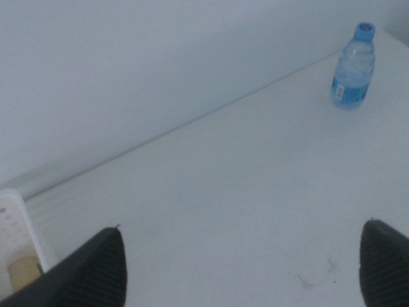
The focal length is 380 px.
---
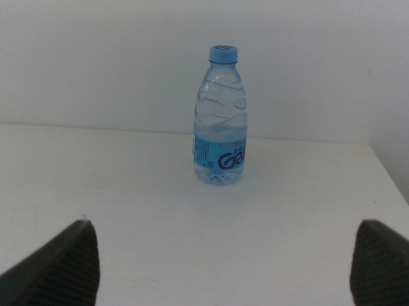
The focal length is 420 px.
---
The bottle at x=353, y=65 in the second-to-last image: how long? ~15.4 cm
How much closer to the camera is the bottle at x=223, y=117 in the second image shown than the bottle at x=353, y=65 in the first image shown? 19.1 cm
